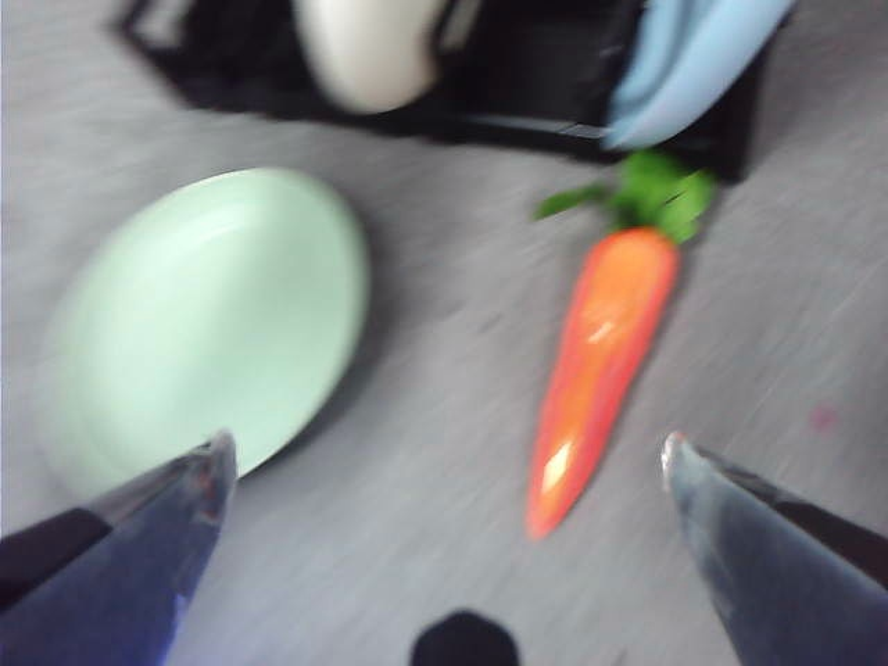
Which way is the carrot near (627, 278), left or right of the gripper jaws?
[A] right [B] left
Answer: A
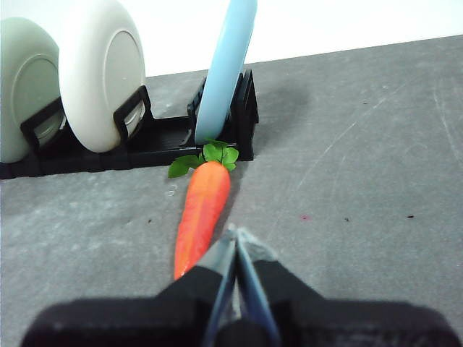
Which way is the carrot near (207, 191), left or right of the gripper jaws?
[A] right [B] left
Answer: B
